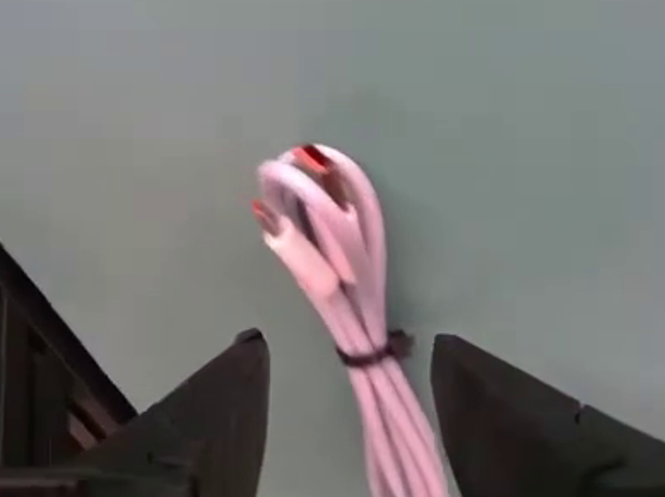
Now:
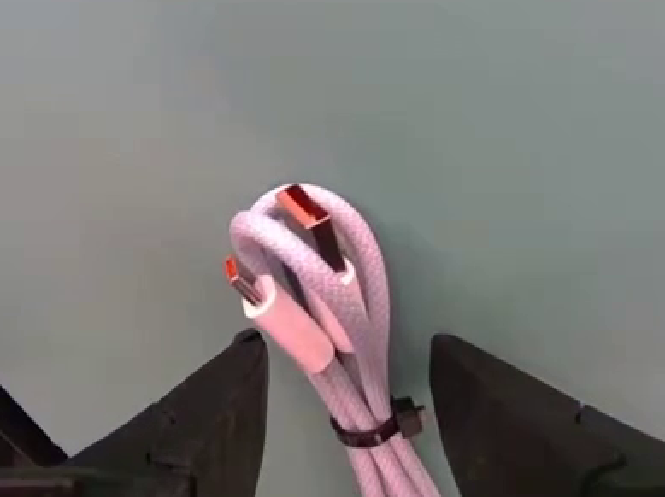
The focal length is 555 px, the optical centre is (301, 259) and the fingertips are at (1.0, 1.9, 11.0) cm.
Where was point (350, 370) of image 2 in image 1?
[352, 299]
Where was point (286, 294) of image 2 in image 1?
[299, 234]
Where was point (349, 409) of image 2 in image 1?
[350, 333]
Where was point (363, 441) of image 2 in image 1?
[360, 360]
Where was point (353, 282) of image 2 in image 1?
[354, 221]
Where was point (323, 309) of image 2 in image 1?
[330, 242]
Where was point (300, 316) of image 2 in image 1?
[310, 251]
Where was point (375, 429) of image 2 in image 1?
[372, 352]
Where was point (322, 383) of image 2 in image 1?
[327, 309]
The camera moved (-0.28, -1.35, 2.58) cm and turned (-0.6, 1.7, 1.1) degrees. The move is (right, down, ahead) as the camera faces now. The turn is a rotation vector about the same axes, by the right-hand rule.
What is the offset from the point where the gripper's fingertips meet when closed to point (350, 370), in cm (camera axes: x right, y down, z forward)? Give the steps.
Match in image 1: (352, 299)
Lens distortion: small
Without the rotation = (352, 299) rotated by (0.6, -1.7, -1.1) degrees = (336, 292)
Parallax in y = 292 − 370 = -78 px
Pixels from centre = 292 − 259 = 33 px
Depth = (focal length × move down − pixels from centre × move ahead) / parallax = (555 × (-1.35) − 33 × 2.58) / (-78) = (-749.25 − 85.14) / (-78) = -834.39 / (-78) = 10.7 cm
Right of the camera = (x − centre x) × depth / focal length = (350 − 301) × 10.7 / 555 = 0.9 cm
Down from the camera = (y − centre y) × depth / focal length = (370 − 259) × 10.7 / 555 = 2.1 cm
Offset = (right, down, depth) − fingertips = (0.9, 2.1, 10.7) − (1.0, 1.9, 11.0) = (-0.1, 0.2, -0.3) cm
Between the fingers? yes
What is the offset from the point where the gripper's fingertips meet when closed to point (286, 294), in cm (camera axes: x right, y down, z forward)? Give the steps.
Match in image 1: (299, 234)
Lens distortion: small
Without the rotation = (299, 234) rotated by (0.6, -1.7, -1.1) degrees = (282, 228)
Parallax in y = 228 − 294 = -66 px
Pixels from centre = 228 − 259 = -31 px
Depth = (focal length × move down − pixels from centre × move ahead) / parallax = (555 × (-1.35) − (-31) × 2.58) / (-66) = (-749.25 − (-79.98)) / (-66) = -669.27 / (-66) = 10.1 cm
Right of the camera = (x − centre x) × depth / focal length = (286 − 301) × 10.1 / 555 = -0.3 cm
Down from the camera = (y − centre y) × depth / focal length = (294 − 259) × 10.1 / 555 = 0.6 cm
Offset = (right, down, depth) − fingertips = (-0.3, 0.6, 10.1) − (1.0, 1.9, 11.0) = (-1.3, -1.3, -0.9) cm
Between the fingers? maybe
